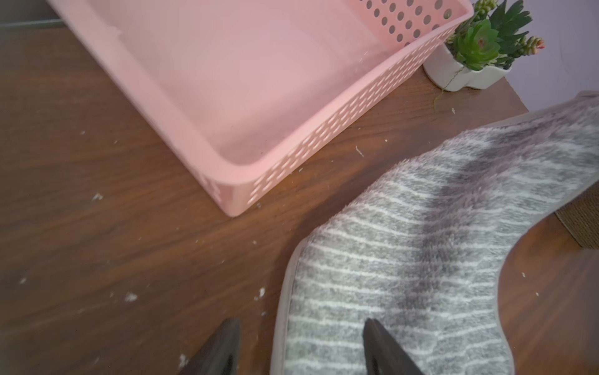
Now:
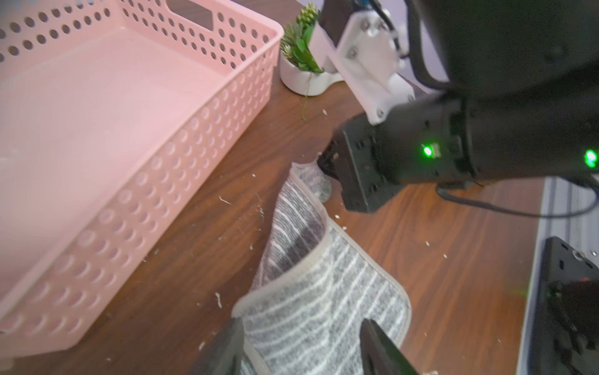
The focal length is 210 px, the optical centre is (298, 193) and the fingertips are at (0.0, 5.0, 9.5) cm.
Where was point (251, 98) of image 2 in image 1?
[406, 69]
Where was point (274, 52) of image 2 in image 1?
[450, 30]
